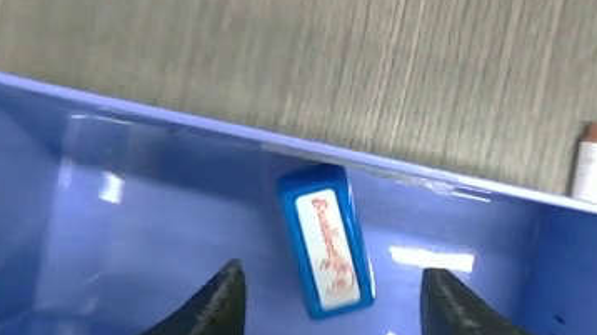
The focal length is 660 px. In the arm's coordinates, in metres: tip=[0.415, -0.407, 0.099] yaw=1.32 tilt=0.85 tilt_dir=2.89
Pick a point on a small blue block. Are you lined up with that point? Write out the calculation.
Small blue block: at (326, 242)
Where the gripper would land if lowered straight down: (339, 265)
Offset right in the picture ≈ -0.003 m
Offset up in the picture ≈ 0.005 m
Picture right, in the arm's axes = (cos(yaw), sin(yaw)) = (cos(1.32), sin(1.32)) = (0.248, 0.969)
Picture up, in the arm's axes = (-sin(yaw), cos(yaw)) = (-0.969, 0.248)
Move = offset right * picture right + offset up * picture up = -0.003 * (0.248, 0.969) + 0.005 * (-0.969, 0.248) = (-0.006, -0.002) m
Goal = tip + move = (0.415, -0.407) + (-0.006, -0.002) = (0.409, -0.409) m
Length of the move = sqrt((-0.006)^2 + (-0.002)^2) = 0.006 m
Lined up (within 0.02 m)? 0.006 < 0.02, so yes
